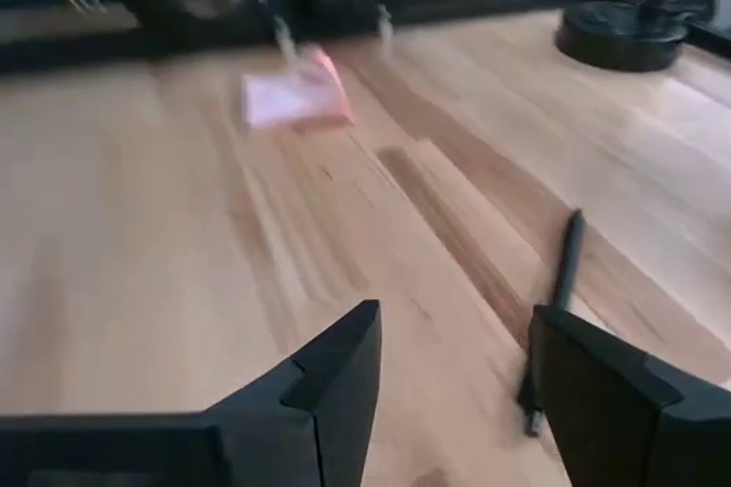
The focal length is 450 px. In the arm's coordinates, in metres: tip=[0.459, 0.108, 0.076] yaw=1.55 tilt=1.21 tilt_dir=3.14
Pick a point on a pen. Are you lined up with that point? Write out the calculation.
Pen: at (567, 266)
Going straight down, the gripper lands at: (458, 456)
Gap right in the image ≈ 0.062 m
Gap up in the image ≈ 0.094 m
Image right, in the arm's axes = (cos(yaw), sin(yaw)) = (cos(1.55), sin(1.55)) = (0.021, 1.000)
Image up, in the arm's axes = (-sin(yaw), cos(yaw)) = (-1.000, 0.021)
Move = gap right * image right + gap up * image up = 0.062 * (0.021, 1.000) + 0.094 * (-1.000, 0.021) = (-0.093, 0.064) m
New position = tip + move = (0.459, 0.108) + (-0.093, 0.064) = (0.366, 0.172) m
Distance to move = sqrt((-0.093)^2 + 0.064^2) = 0.113 m
Lined up (within 0.02 m)? 0.113 >= 0.02, so no
